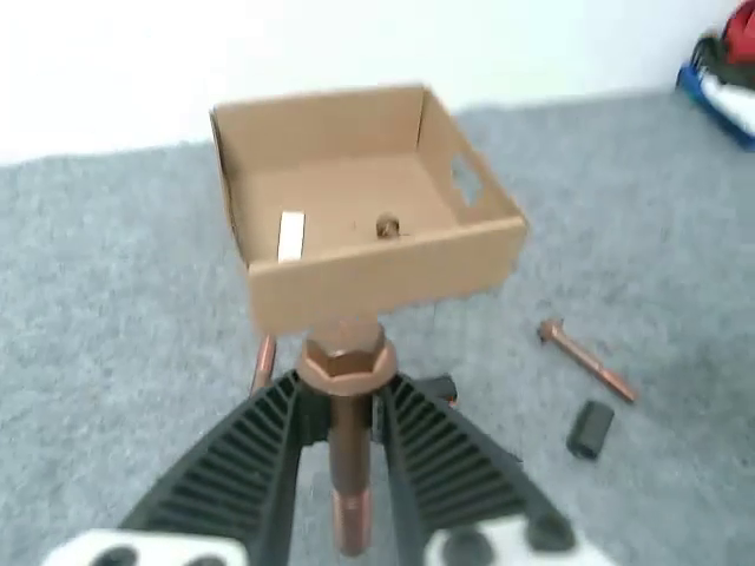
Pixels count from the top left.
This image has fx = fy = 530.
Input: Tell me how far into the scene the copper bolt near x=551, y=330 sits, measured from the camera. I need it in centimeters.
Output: Depth: 36.8 centimeters.
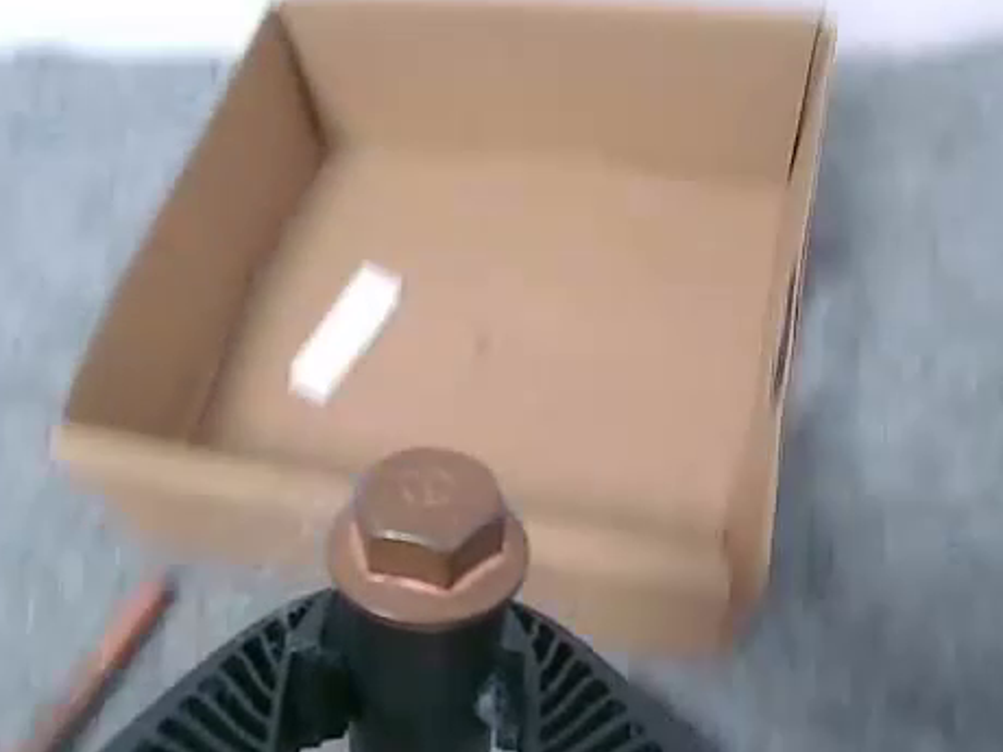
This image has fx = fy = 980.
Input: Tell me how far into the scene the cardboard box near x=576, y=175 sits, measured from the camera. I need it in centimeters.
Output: Depth: 37.7 centimeters.
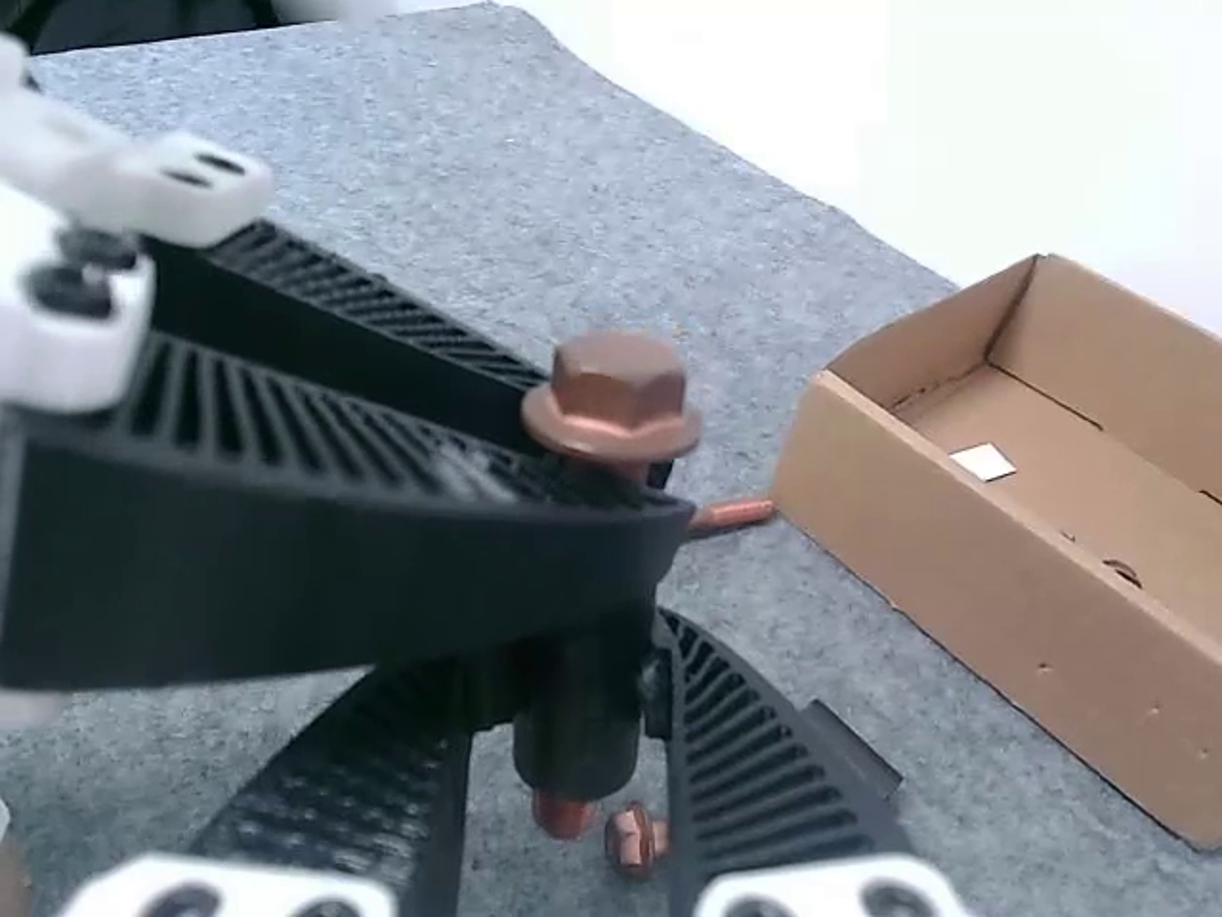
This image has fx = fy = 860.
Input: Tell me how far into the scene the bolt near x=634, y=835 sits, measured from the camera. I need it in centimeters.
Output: Depth: 23.4 centimeters.
